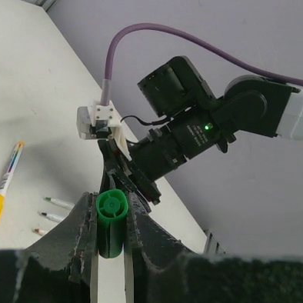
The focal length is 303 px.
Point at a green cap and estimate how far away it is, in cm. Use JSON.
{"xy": [110, 225], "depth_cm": 11.8}
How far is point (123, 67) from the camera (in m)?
0.745
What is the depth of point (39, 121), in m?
0.482
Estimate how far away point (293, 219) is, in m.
0.679
